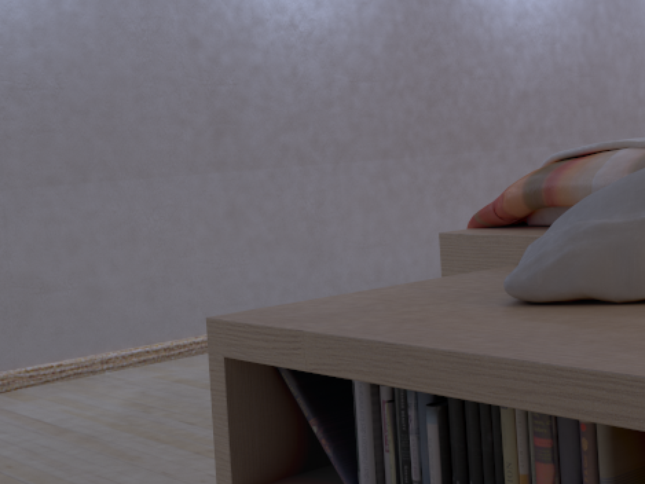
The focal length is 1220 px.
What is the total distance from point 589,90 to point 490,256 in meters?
2.18

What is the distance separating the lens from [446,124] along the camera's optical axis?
12.7 feet

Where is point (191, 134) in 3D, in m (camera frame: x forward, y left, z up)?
(3.34, 0.35, 0.29)

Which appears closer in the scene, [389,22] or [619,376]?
[619,376]

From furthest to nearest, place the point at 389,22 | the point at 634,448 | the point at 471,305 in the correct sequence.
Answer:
the point at 389,22 → the point at 471,305 → the point at 634,448

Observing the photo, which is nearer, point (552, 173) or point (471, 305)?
point (471, 305)

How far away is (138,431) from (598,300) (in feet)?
3.79

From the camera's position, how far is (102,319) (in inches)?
126

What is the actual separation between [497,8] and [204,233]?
1.32 meters

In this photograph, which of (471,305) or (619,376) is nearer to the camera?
(619,376)

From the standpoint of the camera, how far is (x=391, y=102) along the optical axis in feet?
12.2

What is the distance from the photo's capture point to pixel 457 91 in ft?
12.8

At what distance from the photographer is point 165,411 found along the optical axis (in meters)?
2.67

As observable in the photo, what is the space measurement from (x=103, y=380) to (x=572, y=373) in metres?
2.03

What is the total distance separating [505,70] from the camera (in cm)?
402

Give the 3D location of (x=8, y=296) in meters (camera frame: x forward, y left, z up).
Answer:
(3.07, 0.75, -0.13)

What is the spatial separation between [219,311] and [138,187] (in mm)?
415

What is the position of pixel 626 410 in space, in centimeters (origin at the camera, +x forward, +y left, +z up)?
(118, -30, -17)

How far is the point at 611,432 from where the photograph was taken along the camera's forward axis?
1319 mm

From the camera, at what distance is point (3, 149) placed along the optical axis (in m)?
3.04

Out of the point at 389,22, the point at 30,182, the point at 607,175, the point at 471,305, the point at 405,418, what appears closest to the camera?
the point at 405,418

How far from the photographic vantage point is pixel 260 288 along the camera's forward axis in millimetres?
3480

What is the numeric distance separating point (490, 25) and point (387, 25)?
1.44 feet
